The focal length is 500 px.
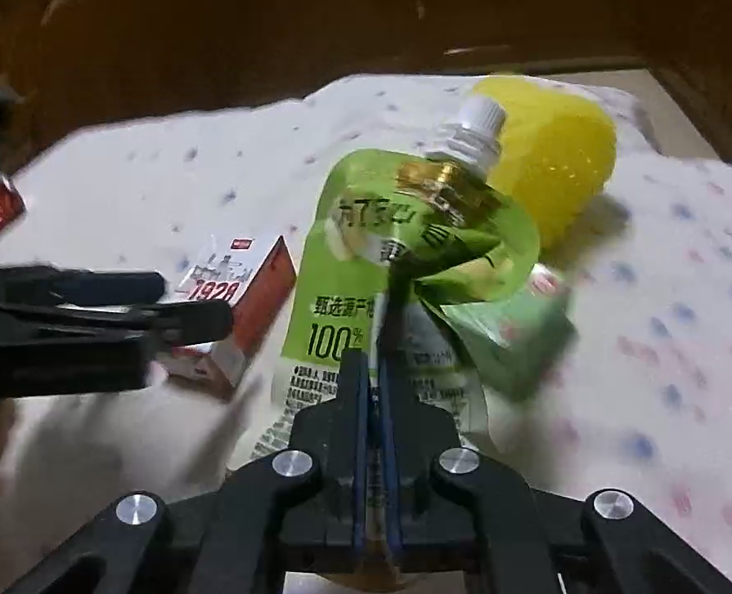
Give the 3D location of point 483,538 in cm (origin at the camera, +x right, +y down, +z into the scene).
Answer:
(1.7, 3.6, 6.6)

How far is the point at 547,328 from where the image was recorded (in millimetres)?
216

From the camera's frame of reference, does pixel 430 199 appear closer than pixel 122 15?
Yes

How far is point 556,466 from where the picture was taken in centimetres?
17.7

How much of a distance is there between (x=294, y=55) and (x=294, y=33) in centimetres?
7.4

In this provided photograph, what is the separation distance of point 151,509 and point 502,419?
155 mm

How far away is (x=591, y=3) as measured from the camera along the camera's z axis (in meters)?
1.163

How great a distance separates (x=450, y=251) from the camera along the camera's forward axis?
132 millimetres

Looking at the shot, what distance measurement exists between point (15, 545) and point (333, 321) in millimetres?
224

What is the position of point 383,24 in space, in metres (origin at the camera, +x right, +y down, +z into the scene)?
(0.051, -0.791, 1.320)

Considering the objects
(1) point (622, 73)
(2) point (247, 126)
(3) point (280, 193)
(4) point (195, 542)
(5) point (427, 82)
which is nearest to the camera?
(4) point (195, 542)

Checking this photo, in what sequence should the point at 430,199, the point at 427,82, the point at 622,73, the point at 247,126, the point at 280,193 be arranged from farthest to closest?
1. the point at 622,73
2. the point at 427,82
3. the point at 247,126
4. the point at 280,193
5. the point at 430,199

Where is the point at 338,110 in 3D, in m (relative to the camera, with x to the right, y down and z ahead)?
(-0.025, -0.165, 0.425)

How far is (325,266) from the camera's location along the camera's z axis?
0.472 ft

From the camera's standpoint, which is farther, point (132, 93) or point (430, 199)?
point (132, 93)

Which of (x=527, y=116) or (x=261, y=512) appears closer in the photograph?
(x=261, y=512)

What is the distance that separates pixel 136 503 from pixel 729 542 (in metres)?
0.186

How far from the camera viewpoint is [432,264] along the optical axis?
0.436 feet

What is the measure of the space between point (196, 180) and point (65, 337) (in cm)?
28.6

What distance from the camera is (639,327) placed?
0.206 metres

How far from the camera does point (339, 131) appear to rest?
1.297 ft

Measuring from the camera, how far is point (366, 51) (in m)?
1.386

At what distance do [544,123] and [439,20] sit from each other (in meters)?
1.288
